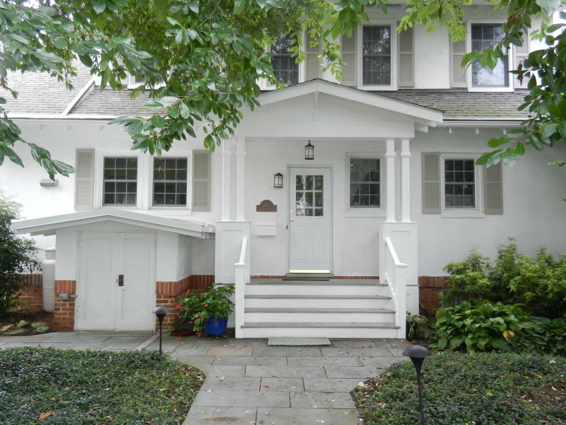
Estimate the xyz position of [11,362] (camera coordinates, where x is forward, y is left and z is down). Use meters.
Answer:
(5.33, 3.24, 1.79)

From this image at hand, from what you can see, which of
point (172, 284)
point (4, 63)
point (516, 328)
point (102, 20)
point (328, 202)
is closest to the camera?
point (4, 63)

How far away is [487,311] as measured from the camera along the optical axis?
6.80 meters

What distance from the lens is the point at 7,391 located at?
4.53m

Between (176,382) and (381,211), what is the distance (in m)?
5.99

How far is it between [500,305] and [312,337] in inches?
118

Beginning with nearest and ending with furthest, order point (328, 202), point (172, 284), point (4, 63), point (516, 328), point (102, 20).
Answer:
1. point (4, 63)
2. point (102, 20)
3. point (516, 328)
4. point (172, 284)
5. point (328, 202)

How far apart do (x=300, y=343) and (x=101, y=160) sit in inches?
234

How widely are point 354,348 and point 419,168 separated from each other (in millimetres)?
4493

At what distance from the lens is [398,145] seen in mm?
9594

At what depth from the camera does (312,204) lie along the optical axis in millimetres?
9734

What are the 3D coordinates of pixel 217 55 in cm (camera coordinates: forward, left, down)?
(466, 69, -163)

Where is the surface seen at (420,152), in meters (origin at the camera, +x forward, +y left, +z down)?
(9.66, -2.98, -1.29)

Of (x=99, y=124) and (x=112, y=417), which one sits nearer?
(x=112, y=417)

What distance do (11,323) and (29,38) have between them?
18.5 ft

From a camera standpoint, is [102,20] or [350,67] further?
[350,67]

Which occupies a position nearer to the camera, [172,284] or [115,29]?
[115,29]

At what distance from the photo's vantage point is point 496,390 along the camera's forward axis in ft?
14.8

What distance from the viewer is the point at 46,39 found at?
20.3 feet

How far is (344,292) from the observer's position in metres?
8.16

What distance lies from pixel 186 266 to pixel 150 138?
200 inches

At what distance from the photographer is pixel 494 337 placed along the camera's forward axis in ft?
21.6

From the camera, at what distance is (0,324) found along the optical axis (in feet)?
27.7
